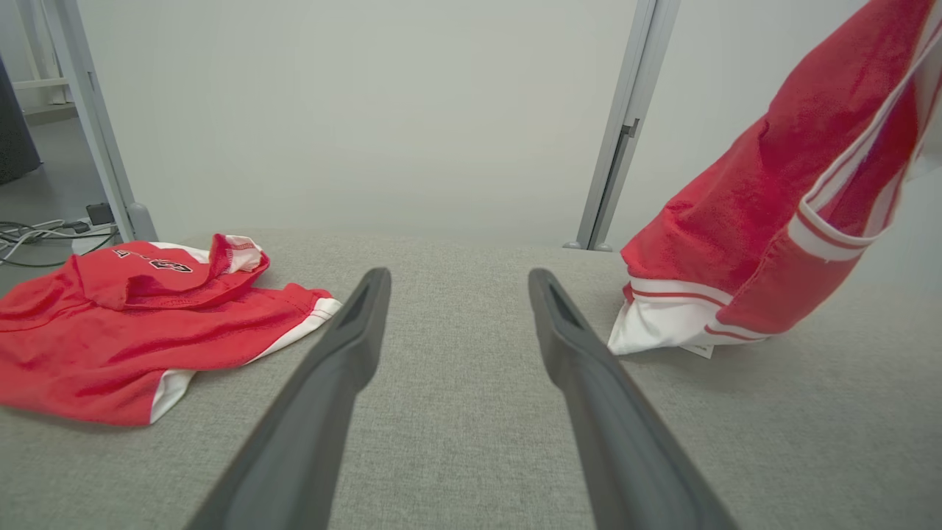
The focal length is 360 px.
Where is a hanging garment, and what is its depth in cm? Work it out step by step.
Position in the image: (766, 213)
Opposite edges: (737, 139), (861, 257)
Span in pixels = √((861 − 737)² + (257 − 139)²) = 171 px
Real span ≈ 10.0 cm
Depth = focal length × real span ÷ span in pixels = 360 × 10.0 ÷ 171 = 21.1 cm
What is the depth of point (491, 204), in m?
0.76
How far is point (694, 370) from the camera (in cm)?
28.4
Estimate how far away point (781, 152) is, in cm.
21.5
